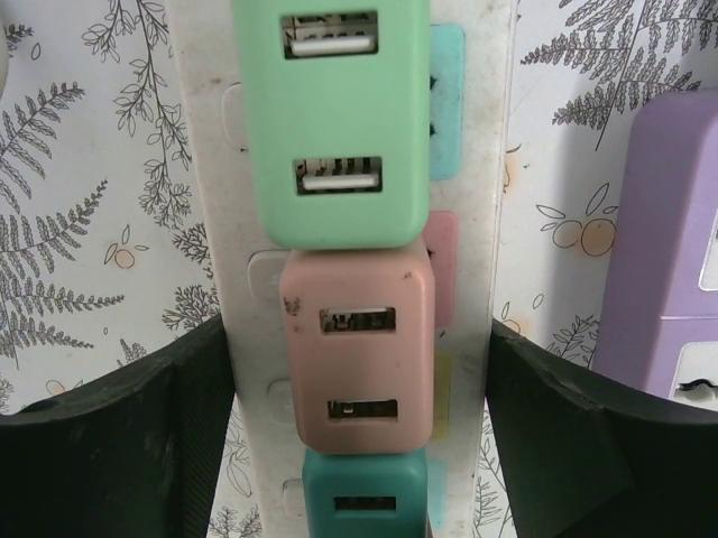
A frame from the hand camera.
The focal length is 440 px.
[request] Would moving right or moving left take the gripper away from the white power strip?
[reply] Right.
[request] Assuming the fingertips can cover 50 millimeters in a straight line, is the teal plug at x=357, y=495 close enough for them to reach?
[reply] No.
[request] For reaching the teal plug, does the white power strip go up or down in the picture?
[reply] Down.
